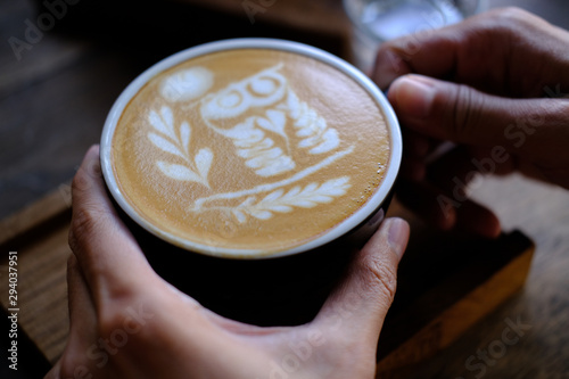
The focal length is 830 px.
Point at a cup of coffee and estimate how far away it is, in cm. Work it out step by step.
Location: (253, 173)
Opposite edges: (102, 139), (387, 203)
Size in pixels = sqrt((387 - 102)**2 + (203 - 139)**2) = 292 px
Physical size ~ 10.0 cm
Depth = focal length * physical size / size in pixels = 830 * 10.0 / 292 = 28.4 cm
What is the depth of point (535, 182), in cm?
36.6
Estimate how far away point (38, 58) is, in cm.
41.6
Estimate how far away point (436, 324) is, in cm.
30.3
